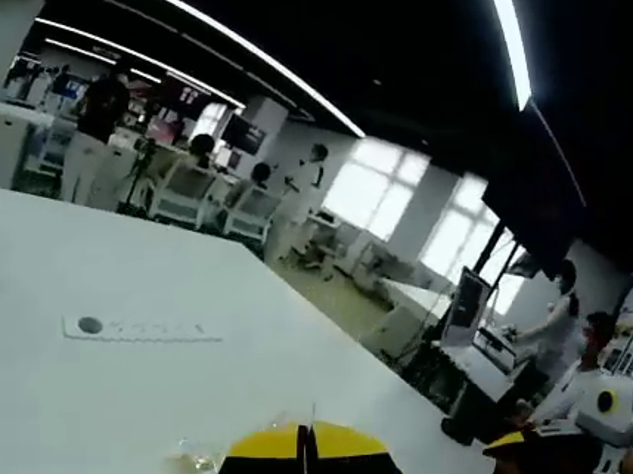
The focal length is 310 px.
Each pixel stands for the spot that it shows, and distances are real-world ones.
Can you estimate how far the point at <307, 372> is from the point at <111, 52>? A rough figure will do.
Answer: 6.8 meters
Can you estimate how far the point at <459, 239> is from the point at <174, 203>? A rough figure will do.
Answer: 4.2 meters
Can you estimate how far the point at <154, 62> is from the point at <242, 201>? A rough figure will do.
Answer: 4.9 meters
